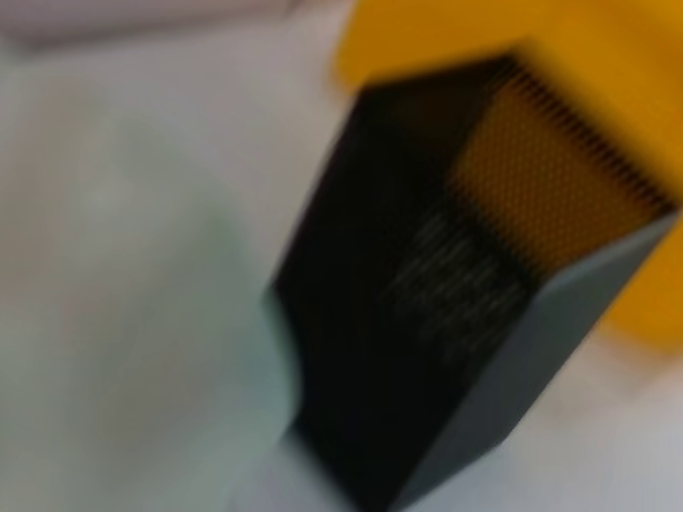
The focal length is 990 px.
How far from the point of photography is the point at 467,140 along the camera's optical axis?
0.319 m

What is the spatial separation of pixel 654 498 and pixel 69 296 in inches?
8.43

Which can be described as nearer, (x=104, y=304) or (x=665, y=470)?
(x=104, y=304)

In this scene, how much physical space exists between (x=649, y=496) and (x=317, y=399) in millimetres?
134

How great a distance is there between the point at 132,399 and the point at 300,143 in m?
0.169

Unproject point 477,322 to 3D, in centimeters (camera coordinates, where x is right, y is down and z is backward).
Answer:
(3.4, 1.7, -25.0)

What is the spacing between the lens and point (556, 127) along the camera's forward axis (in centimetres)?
30.1

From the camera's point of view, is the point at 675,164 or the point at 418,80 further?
the point at 675,164

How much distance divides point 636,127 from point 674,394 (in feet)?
0.363

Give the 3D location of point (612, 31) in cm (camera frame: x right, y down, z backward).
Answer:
(9.7, -8.0, -35.7)

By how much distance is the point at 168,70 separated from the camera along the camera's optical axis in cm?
42.5

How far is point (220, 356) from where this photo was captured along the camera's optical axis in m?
0.269

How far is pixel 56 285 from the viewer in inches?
11.89

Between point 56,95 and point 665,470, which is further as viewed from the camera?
point 665,470

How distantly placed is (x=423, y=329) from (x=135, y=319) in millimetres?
88

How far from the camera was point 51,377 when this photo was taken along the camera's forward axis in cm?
28.8

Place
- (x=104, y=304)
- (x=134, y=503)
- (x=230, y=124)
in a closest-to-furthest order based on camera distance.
(x=134, y=503)
(x=104, y=304)
(x=230, y=124)

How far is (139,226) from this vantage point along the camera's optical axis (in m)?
0.297

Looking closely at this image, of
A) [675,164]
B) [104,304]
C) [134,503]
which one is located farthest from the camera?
[675,164]

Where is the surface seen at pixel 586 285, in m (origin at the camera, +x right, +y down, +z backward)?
(0.064, 0.008, -0.257)

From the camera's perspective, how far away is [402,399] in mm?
276

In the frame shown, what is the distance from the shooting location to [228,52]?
0.447 metres

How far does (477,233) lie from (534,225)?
7.7 centimetres
